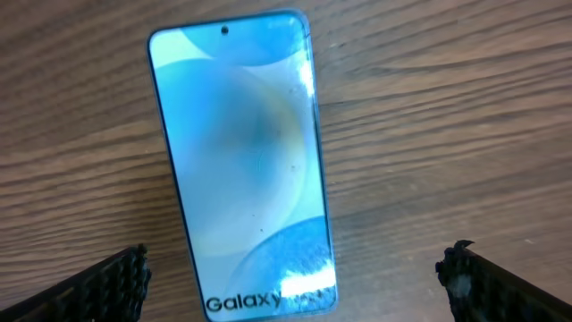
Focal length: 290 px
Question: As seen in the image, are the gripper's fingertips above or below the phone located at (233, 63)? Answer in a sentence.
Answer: In the image, the gripper's fingertips are below the phone located at (233, 63).

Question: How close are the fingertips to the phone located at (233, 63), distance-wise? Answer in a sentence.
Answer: The gap between the jaw tips and the phone is about 91mm.

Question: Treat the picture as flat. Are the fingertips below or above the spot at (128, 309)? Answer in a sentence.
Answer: In the picture, the fingertips are above the spot at (128, 309).

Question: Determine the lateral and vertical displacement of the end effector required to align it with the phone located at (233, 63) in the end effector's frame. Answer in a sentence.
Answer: The sideways and vertical offset from the gripper's axis to the phone located at (233, 63) is 24mm to the left and 54mm up.

